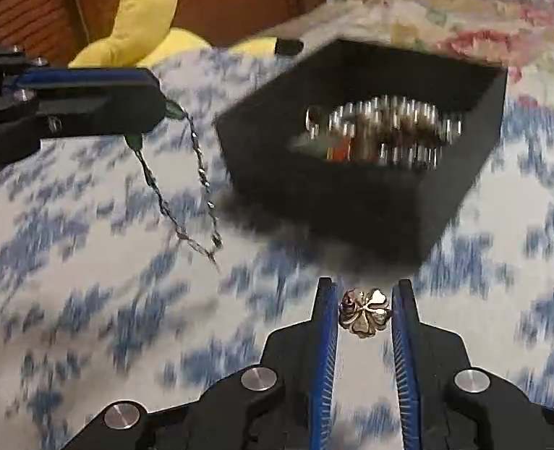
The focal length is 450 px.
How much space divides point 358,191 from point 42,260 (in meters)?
0.223

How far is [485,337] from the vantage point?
176mm

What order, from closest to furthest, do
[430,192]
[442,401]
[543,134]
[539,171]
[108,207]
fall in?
1. [442,401]
2. [430,192]
3. [539,171]
4. [543,134]
5. [108,207]

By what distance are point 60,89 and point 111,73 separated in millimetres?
23

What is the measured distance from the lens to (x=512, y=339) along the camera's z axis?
0.172 metres

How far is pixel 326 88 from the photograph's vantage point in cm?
31.0

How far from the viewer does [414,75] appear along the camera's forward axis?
277 millimetres

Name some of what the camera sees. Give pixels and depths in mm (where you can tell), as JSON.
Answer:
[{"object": "black box", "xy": [367, 138], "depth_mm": 231}, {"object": "chain", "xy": [183, 189]}]

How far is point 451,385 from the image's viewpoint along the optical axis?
2.96 inches

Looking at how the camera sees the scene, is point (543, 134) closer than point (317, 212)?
No

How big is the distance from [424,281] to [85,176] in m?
0.277

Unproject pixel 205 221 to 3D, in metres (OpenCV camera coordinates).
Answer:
(-0.044, -0.002, 0.273)

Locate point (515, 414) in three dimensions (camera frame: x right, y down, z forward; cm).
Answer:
(4.0, 3.5, 6.6)

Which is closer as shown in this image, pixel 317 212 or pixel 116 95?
pixel 116 95

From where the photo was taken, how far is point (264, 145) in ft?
0.730

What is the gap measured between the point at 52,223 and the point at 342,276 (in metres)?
0.223

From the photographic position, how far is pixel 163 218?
0.930 ft

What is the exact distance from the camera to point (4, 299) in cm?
26.1
